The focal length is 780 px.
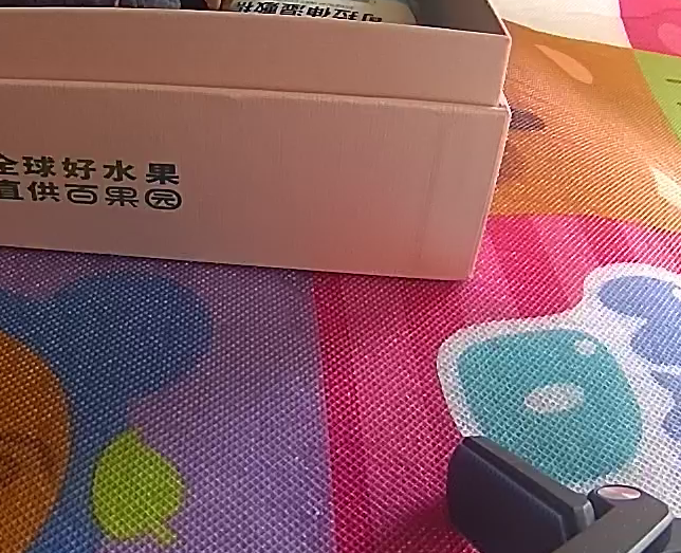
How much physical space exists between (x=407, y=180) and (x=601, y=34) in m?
0.29

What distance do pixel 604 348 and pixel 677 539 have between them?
112mm

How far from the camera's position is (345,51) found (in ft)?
0.56

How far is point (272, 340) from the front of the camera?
0.19 metres

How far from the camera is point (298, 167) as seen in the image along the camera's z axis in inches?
7.28

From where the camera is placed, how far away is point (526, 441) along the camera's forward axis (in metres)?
0.17

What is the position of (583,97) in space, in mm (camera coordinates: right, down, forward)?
(113, -80, 345)

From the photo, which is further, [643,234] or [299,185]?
[643,234]

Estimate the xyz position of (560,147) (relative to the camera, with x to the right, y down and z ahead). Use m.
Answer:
(0.081, -0.046, 0.277)

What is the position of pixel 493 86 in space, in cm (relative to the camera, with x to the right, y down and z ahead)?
(3.6, -4.3, 17.6)

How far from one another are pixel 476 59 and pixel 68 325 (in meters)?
0.12

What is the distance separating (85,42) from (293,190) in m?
0.06

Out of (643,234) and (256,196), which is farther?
(643,234)

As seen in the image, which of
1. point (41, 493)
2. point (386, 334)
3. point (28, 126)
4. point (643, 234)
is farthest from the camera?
point (643, 234)

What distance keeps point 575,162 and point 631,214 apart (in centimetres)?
3.1

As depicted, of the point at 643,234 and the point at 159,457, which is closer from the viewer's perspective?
the point at 159,457

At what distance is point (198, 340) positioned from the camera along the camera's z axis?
185 millimetres

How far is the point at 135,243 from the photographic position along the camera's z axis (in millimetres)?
198

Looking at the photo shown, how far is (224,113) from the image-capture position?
0.17 meters

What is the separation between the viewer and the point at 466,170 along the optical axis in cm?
18.8

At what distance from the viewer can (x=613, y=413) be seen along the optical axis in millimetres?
179

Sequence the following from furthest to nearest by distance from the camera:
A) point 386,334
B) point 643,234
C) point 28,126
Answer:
point 643,234 → point 386,334 → point 28,126

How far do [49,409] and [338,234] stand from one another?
0.08 meters
